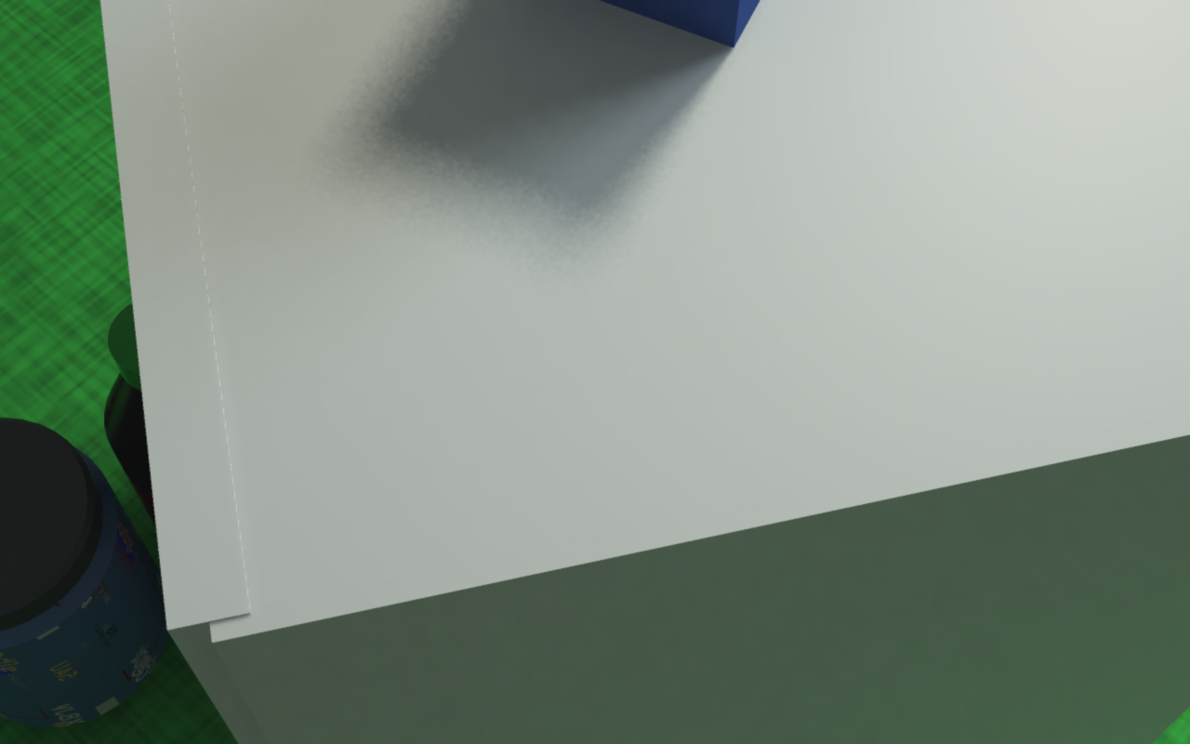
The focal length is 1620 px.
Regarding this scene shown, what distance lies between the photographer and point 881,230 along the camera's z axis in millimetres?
297

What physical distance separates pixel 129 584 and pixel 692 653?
336 millimetres

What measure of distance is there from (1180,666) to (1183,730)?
247 millimetres

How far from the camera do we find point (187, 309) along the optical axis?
28.7 centimetres

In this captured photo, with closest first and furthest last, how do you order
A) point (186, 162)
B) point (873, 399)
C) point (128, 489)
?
point (873, 399) < point (186, 162) < point (128, 489)

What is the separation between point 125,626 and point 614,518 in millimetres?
382

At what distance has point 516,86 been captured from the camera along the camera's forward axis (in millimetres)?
313

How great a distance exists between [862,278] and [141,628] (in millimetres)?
406

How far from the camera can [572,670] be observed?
1.009ft

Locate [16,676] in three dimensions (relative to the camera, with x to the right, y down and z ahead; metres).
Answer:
(-0.206, 0.108, 0.576)

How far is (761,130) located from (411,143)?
0.067m

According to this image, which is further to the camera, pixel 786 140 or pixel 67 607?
pixel 67 607

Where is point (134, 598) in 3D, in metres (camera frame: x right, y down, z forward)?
(-0.171, 0.084, 0.599)

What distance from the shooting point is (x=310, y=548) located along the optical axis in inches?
10.44

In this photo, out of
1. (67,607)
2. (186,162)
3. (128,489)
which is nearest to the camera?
(186,162)

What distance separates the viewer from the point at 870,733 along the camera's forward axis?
0.397 m

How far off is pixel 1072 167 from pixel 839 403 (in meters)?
0.069

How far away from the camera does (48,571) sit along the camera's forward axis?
1.789 feet

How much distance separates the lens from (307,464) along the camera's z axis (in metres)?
0.273

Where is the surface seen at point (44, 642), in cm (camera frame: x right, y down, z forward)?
(-19.1, 9.4, 56.0)

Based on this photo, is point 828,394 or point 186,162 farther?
point 186,162

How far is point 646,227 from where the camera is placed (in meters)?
0.297

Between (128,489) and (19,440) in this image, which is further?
(128,489)
